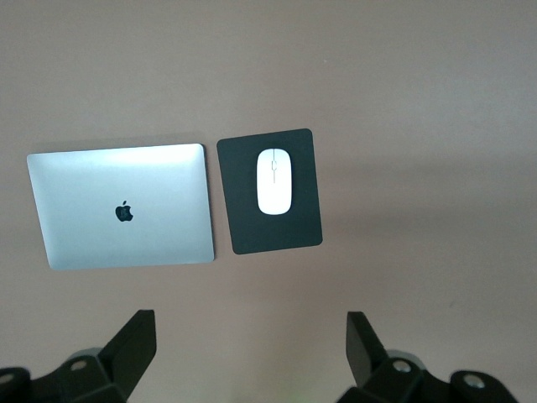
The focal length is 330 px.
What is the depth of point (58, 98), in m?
0.537
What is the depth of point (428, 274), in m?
0.606
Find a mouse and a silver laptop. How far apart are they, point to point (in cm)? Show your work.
Mouse: at (274, 180), depth ~ 54.4 cm
Silver laptop: at (116, 207), depth ~ 56.9 cm
Offset in the image plane ~ 28.2 cm
Depth offset = 56.9 - 54.4 = 2.5 cm
Straight-line distance = sqrt(offset in the image plane**2 + depth offset**2) = sqrt(28.2**2 + 2.5**2) = 28.3 cm
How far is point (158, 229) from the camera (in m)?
0.578
